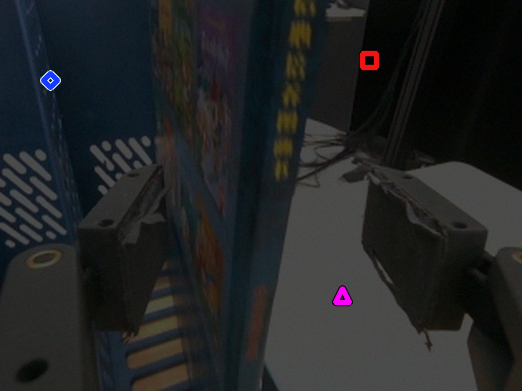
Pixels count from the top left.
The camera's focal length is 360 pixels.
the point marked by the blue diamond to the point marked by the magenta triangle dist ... 304 mm.
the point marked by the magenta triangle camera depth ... 351 mm.
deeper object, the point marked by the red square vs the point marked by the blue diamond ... The point marked by the red square.
